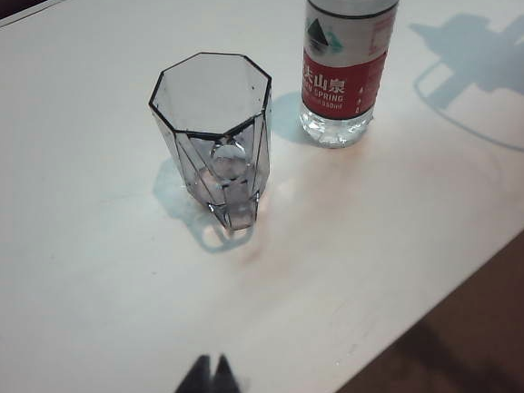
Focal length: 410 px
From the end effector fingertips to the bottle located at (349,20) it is twenty-four centimetres.
